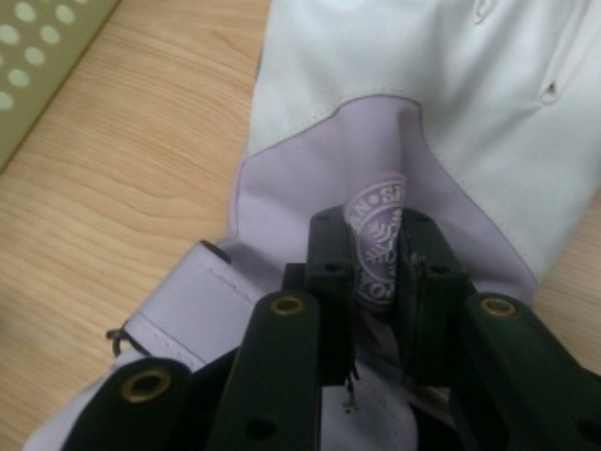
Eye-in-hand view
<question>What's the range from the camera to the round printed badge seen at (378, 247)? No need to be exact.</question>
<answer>Approx. 0.09 metres</answer>
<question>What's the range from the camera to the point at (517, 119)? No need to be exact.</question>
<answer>Approx. 0.10 metres</answer>
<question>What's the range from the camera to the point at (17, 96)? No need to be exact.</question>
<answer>Approx. 0.23 metres</answer>
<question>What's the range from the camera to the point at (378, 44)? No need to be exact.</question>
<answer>Approx. 0.09 metres</answer>
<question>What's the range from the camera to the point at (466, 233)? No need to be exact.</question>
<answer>Approx. 0.11 metres</answer>
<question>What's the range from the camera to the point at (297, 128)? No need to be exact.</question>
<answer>Approx. 0.11 metres</answer>
